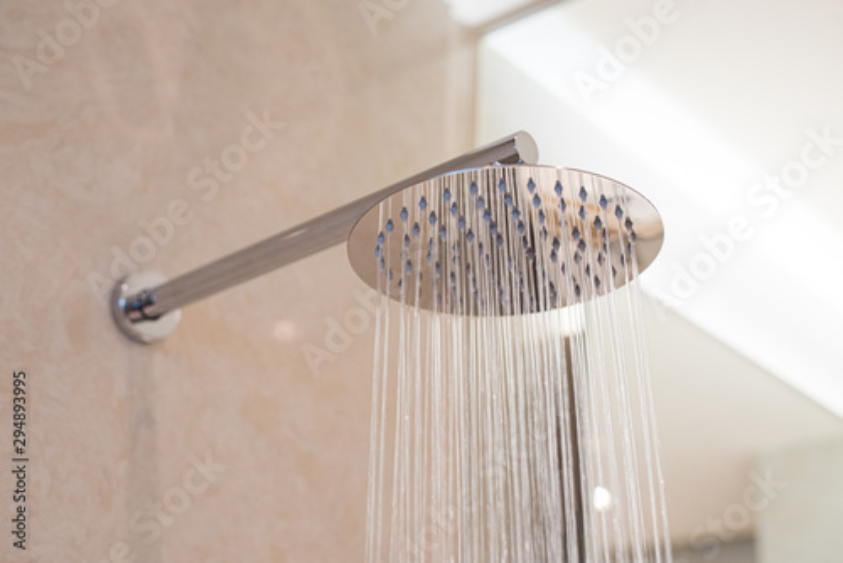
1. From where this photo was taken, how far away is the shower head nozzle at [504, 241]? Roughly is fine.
110 cm
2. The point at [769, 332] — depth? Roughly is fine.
156 cm
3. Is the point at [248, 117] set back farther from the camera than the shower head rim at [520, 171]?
Yes
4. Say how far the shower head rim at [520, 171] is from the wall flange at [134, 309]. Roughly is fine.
43 cm
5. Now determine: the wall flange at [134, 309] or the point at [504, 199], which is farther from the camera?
The wall flange at [134, 309]
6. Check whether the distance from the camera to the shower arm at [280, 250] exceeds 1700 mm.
No
